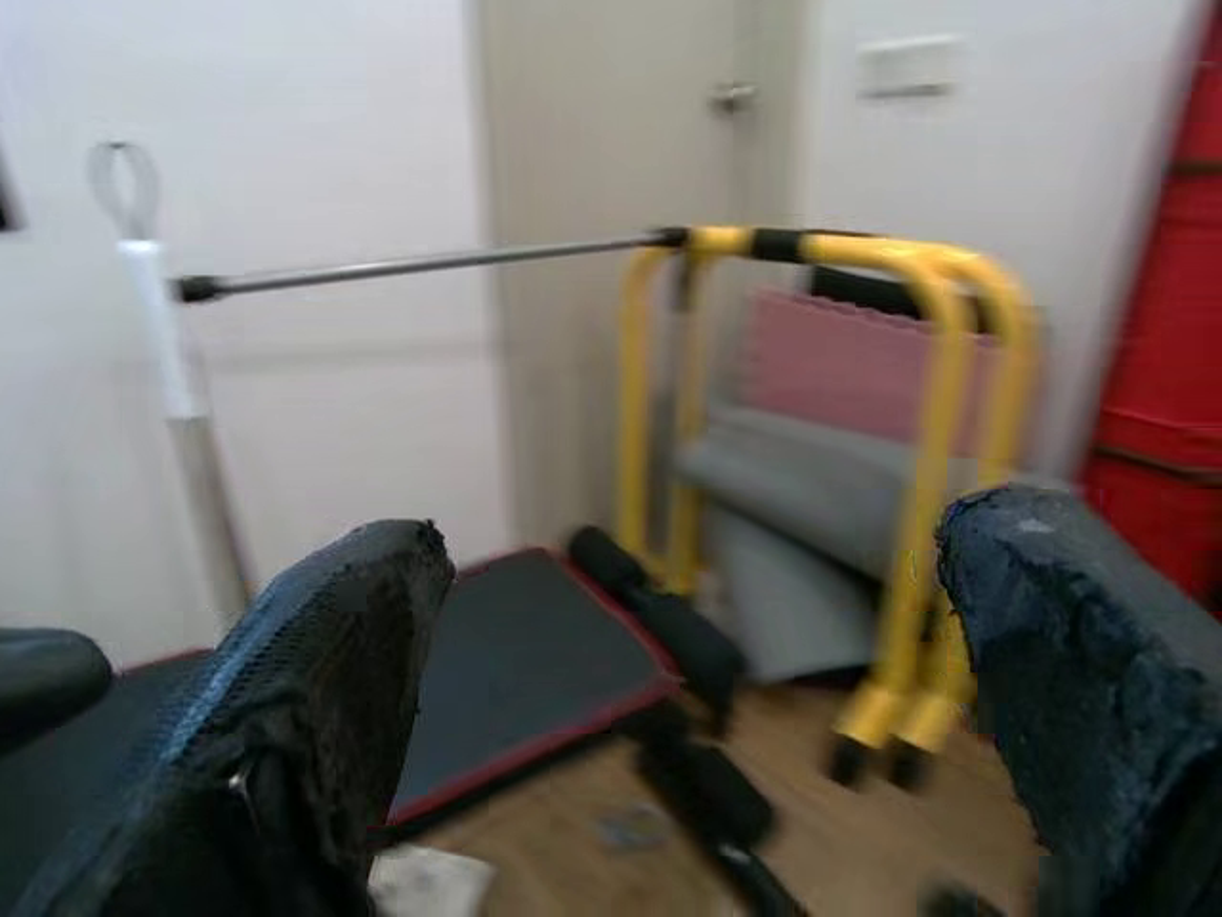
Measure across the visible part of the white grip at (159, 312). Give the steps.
Physical size ~ 14.9 cm
Endpoints: (139, 239), (189, 418)
Size in the image = sqrt((189 - 139)**2 + (418 - 239)**2) = 186 px
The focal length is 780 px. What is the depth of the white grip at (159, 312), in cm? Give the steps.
Distance from the camera = focal length * physical size / size in the image = 780 * 14.9 / 186 = 62.5 cm
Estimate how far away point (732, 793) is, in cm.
82.1
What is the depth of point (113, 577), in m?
0.893
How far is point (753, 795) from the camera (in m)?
0.822
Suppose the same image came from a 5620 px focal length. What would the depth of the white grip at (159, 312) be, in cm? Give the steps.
Distance from the camera = focal length * physical size / size in the image = 5620 * 14.9 / 186 = 450.2 cm
